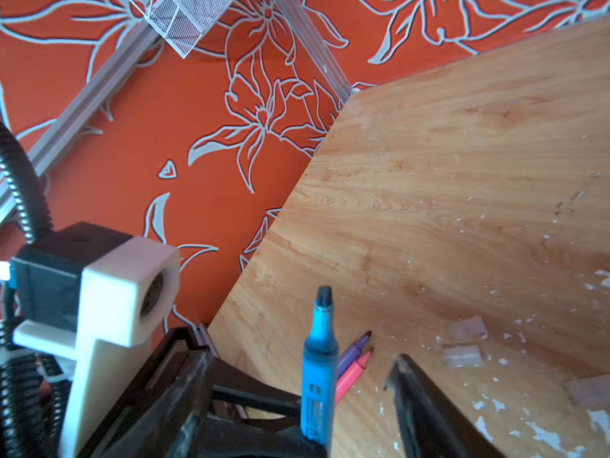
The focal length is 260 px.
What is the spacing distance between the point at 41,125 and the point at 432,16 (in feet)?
2.423

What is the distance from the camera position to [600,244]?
24.0cm

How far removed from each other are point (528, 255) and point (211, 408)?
32.6cm

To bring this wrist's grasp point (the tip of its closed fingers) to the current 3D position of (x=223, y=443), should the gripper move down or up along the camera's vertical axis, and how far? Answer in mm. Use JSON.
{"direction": "down", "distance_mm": 39}

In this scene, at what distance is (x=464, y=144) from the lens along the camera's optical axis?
395 mm

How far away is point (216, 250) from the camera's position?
0.641 metres

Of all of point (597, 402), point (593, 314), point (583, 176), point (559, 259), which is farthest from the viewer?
point (583, 176)

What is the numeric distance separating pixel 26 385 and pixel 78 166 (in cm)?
50.2

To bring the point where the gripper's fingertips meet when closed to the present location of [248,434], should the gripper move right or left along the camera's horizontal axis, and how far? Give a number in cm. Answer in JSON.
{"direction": "left", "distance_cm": 2.3}

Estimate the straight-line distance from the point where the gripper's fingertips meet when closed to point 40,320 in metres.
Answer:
0.100

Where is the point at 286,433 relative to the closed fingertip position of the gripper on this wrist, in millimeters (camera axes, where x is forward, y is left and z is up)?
(26, 7, -41)

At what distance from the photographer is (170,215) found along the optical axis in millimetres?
568

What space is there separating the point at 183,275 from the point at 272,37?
58.9 centimetres

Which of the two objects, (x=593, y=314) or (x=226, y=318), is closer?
(x=593, y=314)

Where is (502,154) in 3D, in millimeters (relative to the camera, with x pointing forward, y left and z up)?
(346, -266, 95)

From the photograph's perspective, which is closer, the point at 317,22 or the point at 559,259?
the point at 559,259

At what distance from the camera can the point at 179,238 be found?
587mm

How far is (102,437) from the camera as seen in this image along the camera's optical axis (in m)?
0.115

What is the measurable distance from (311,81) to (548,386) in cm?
73.9

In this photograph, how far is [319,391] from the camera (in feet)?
0.357

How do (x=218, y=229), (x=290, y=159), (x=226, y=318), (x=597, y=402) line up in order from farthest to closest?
(x=290, y=159) > (x=218, y=229) > (x=226, y=318) > (x=597, y=402)

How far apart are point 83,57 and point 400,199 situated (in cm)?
60.1

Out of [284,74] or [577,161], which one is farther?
[284,74]

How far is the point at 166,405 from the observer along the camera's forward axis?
0.070 meters

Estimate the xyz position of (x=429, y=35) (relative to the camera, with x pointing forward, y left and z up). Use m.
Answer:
(0.525, -0.258, 0.377)

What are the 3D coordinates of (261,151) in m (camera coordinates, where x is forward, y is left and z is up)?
(0.664, 0.115, 0.190)

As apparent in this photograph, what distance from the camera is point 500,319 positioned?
0.262 metres
